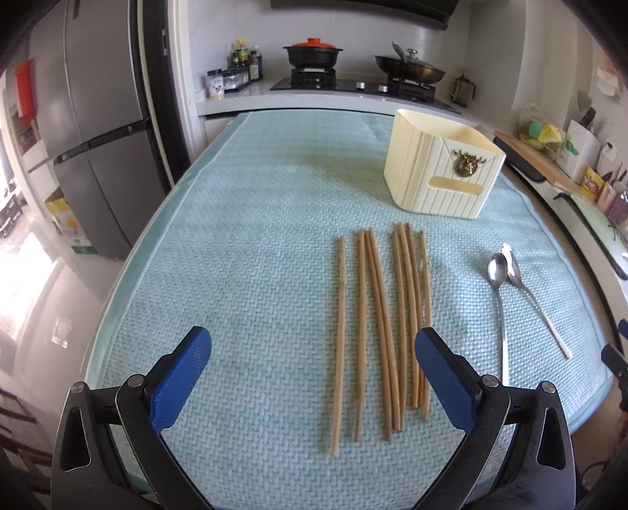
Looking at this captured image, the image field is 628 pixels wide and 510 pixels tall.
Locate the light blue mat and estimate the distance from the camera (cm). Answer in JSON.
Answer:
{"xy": [255, 255], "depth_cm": 27.1}

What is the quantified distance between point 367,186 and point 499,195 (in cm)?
31.1

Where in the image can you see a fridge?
(98, 129)

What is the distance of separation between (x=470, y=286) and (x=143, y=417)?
1.016 feet

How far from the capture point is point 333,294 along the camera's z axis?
24.0 cm

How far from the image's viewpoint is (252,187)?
14.36 inches

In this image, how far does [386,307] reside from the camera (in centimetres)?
22.4

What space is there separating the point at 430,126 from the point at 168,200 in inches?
18.06

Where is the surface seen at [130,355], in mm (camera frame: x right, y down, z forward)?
(-181, 95, 177)

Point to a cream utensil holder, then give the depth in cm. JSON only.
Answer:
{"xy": [441, 178], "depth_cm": 28.4}

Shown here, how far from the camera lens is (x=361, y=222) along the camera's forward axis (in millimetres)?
314

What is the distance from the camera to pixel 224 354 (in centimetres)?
19.3

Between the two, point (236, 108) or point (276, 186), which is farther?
point (236, 108)

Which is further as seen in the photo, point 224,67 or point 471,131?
point 224,67

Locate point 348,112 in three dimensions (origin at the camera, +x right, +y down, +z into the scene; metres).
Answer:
(0.117, -0.473, 0.669)

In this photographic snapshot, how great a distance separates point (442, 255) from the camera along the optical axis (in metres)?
0.28

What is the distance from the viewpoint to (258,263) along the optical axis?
26.3cm

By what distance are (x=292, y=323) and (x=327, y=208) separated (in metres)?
0.18

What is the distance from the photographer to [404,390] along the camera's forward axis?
0.17 meters

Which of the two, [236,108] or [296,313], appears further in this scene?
[236,108]
